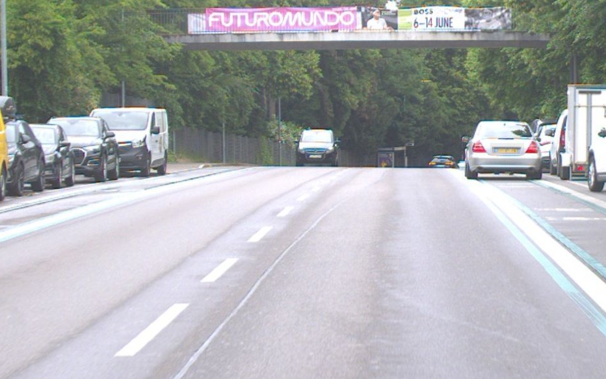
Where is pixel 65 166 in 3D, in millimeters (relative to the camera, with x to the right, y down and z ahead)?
(-5182, -510, 49094)

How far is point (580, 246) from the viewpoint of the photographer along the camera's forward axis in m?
24.2

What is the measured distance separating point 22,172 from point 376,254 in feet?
66.1

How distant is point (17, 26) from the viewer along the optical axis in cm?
7675

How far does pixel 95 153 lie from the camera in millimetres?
54954

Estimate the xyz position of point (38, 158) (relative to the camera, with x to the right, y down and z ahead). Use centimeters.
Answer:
(-523, -62, 4430)

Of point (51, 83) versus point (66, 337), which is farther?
point (51, 83)

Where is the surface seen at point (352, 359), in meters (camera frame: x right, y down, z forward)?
(0.30, 1.03, 13.52)

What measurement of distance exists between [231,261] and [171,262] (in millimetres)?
641

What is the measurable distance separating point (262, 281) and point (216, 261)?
270 centimetres

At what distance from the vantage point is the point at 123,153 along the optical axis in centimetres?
5573

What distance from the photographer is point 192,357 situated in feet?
44.3

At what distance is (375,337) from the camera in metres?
14.6

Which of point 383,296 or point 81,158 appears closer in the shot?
point 383,296

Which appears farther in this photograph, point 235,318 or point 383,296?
point 383,296

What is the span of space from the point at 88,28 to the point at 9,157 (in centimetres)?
3520

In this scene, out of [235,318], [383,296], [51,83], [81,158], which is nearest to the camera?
[235,318]

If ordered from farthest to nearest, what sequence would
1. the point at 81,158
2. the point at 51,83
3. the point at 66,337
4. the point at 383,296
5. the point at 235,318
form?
the point at 51,83, the point at 81,158, the point at 383,296, the point at 235,318, the point at 66,337

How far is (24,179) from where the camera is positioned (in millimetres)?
41968

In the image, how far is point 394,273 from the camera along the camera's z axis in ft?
65.8

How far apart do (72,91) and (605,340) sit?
63346 mm

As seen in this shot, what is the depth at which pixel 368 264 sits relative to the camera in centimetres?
2139

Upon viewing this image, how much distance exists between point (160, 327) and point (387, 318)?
5.72 ft
